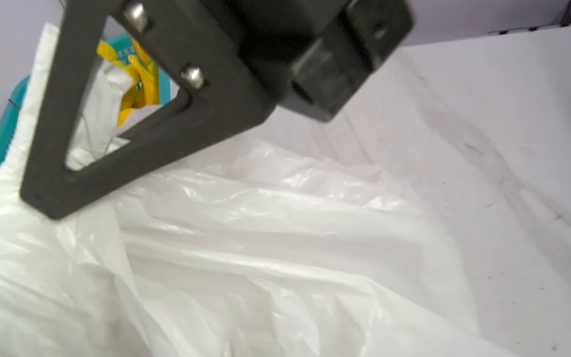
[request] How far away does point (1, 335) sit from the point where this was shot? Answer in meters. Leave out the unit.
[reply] 0.085
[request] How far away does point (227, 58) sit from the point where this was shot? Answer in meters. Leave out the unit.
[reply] 0.093
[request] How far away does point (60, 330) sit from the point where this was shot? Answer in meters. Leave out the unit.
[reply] 0.095
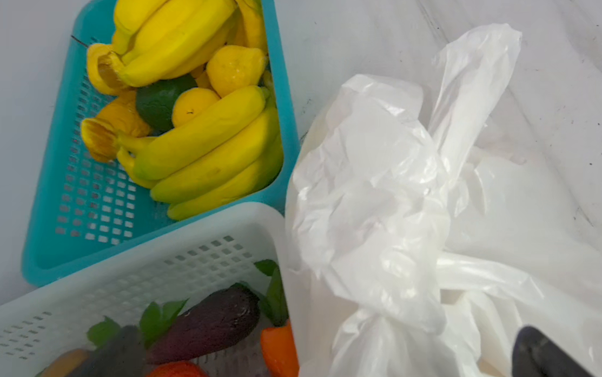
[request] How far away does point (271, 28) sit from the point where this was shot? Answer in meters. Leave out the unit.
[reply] 0.340
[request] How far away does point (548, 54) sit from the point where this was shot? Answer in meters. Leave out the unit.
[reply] 0.333
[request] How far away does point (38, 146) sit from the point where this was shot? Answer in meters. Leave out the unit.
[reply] 0.454
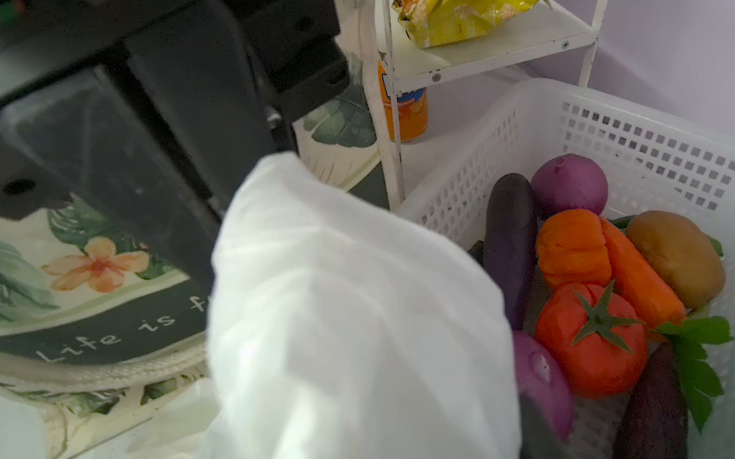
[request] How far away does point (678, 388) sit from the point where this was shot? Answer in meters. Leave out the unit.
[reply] 0.277
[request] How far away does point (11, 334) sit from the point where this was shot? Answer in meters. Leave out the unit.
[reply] 0.271
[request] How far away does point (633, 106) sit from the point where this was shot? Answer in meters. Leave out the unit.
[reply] 0.372
